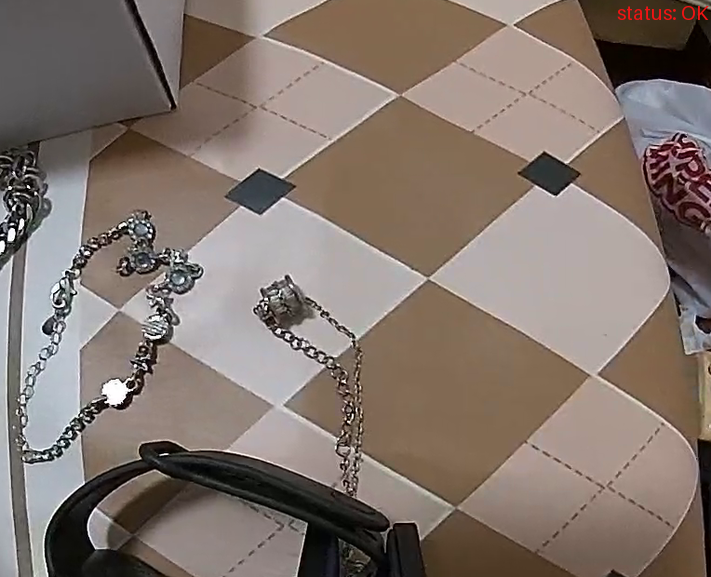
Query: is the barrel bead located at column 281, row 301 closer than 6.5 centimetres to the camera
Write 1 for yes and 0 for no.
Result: 0
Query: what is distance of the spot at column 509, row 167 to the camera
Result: 16.6 centimetres
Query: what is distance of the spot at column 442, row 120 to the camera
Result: 17.1 centimetres
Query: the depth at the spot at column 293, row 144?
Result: 16.8 centimetres
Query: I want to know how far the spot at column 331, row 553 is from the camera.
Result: 10.2 centimetres
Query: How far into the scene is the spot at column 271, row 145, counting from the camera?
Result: 16.8 centimetres
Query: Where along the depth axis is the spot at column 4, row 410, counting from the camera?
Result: 14.3 centimetres
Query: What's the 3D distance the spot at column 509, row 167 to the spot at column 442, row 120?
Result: 2.5 centimetres
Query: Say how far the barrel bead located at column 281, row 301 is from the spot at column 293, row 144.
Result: 4.9 centimetres
